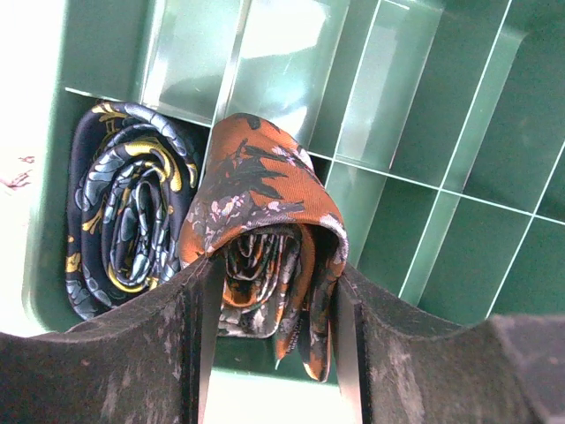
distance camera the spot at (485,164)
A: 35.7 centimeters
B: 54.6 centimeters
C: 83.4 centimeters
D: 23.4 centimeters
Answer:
D
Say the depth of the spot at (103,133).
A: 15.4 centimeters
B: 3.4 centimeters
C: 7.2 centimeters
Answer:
A
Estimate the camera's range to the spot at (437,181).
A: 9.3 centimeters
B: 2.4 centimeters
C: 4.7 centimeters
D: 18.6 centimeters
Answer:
D
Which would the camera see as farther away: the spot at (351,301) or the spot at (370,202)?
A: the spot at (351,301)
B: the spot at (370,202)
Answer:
B
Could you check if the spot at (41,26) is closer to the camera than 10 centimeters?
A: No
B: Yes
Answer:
A
